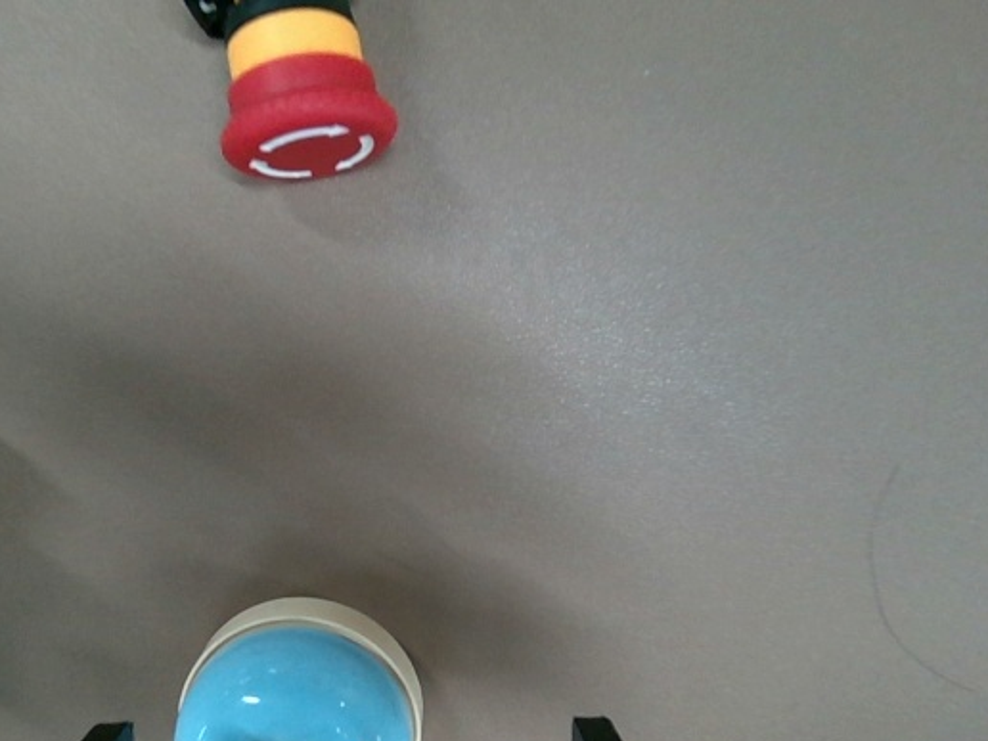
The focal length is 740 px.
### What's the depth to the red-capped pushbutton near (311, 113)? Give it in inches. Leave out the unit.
5.7

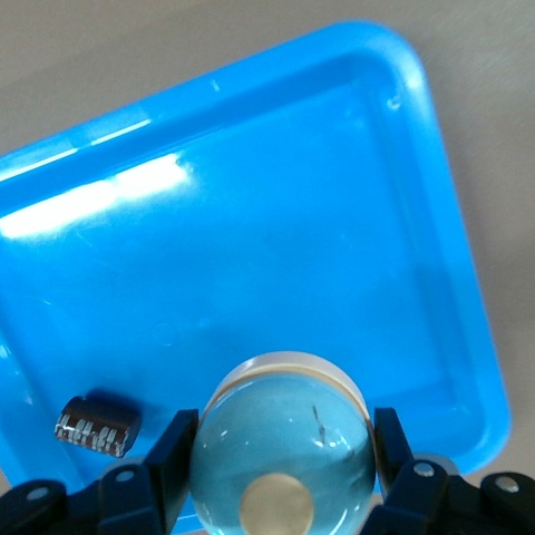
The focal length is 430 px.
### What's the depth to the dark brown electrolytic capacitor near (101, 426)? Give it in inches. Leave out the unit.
10.9

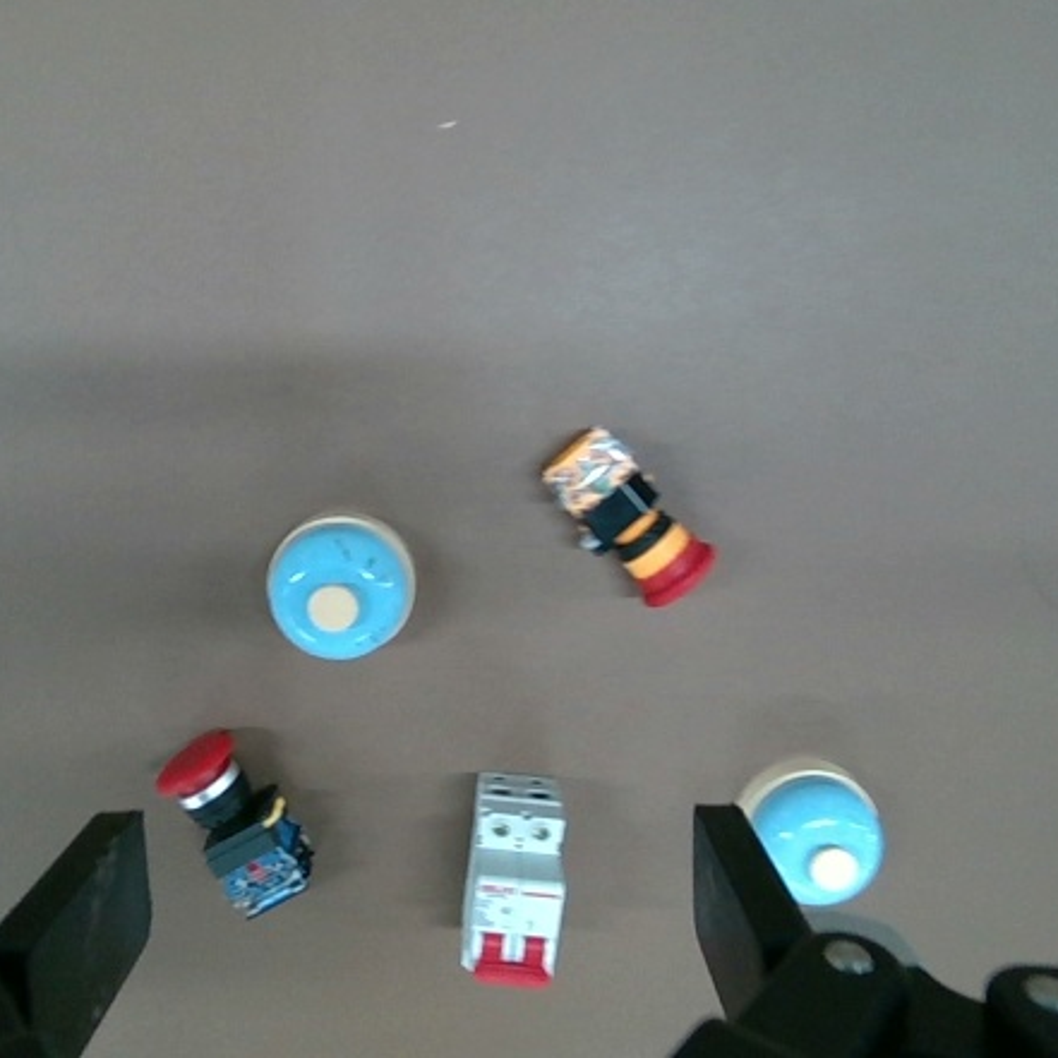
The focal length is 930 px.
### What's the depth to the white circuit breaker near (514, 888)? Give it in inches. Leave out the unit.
14.9

